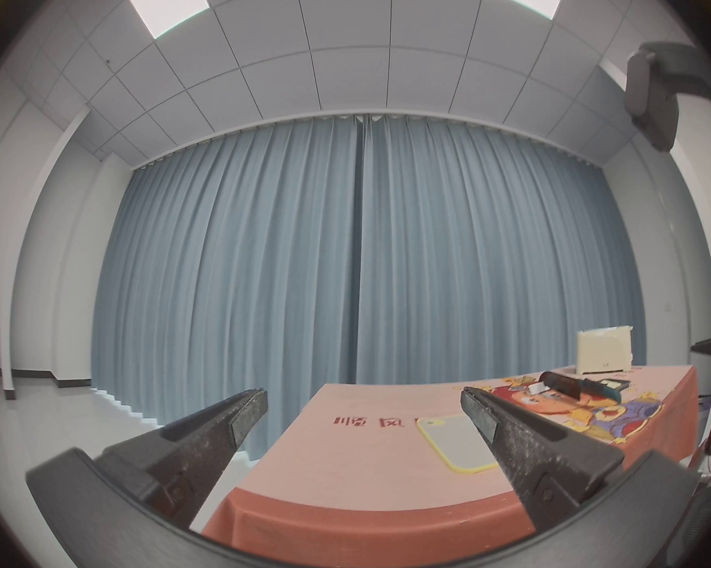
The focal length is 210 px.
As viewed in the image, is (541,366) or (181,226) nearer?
(541,366)

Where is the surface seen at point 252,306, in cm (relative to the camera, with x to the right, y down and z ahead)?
(-68.0, 14.8, 129.2)

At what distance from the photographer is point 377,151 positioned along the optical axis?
1537 mm

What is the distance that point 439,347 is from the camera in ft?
3.853

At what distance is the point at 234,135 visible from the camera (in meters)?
1.726

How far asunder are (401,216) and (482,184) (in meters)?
0.787

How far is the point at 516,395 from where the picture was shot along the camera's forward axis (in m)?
0.446

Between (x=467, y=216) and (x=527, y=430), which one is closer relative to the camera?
(x=527, y=430)

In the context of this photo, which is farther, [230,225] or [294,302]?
[230,225]

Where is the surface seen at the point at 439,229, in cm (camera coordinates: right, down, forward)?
(57.7, -37.8, 135.9)

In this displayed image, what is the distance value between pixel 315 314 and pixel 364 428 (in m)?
0.939

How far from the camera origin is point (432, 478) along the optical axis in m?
0.190

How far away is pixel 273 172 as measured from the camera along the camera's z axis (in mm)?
1553

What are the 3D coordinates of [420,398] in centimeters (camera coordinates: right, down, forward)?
(18.4, 32.4, 53.4)

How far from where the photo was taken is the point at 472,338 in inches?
46.18

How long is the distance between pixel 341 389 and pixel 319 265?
0.847 meters

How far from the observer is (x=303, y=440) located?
0.967ft

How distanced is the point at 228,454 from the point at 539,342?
69.60 inches

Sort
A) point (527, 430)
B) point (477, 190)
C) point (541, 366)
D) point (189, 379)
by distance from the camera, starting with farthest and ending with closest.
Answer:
point (477, 190)
point (189, 379)
point (541, 366)
point (527, 430)

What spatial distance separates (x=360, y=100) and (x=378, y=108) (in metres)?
0.187

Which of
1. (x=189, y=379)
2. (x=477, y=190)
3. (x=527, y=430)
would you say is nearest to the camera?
(x=527, y=430)

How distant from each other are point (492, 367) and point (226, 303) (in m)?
1.825

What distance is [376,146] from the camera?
1552mm
